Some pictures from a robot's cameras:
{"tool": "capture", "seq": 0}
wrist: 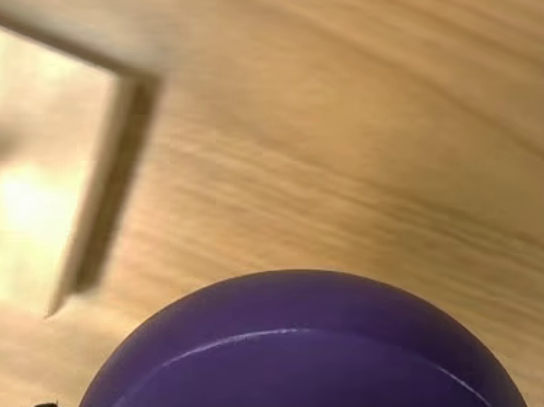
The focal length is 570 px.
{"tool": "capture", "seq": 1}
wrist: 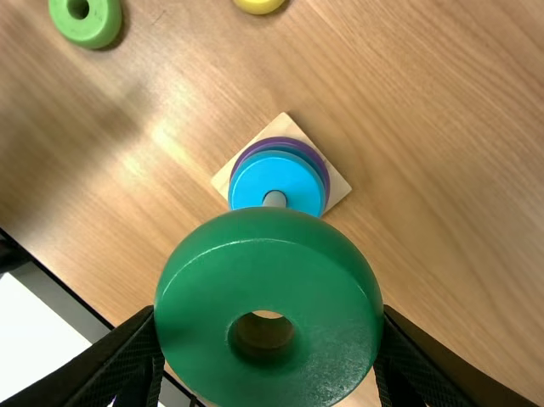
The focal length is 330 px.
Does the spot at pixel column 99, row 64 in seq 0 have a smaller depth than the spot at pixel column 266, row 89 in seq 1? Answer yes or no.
Yes
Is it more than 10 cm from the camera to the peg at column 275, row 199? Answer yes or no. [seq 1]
Yes
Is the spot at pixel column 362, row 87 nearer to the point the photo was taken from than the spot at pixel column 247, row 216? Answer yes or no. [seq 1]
No
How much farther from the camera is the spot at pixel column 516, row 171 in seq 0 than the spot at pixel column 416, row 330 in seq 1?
10.9 cm
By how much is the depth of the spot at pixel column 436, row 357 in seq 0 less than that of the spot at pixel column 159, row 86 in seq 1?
20.2 cm
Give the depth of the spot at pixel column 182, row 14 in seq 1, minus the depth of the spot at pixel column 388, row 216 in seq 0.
7.1 cm
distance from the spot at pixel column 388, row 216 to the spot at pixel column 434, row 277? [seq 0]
2.7 cm
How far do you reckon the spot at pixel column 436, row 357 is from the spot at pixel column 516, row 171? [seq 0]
12.8 cm
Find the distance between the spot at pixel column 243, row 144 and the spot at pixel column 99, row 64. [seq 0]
5.3 cm
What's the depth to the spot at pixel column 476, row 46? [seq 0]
17.7 cm
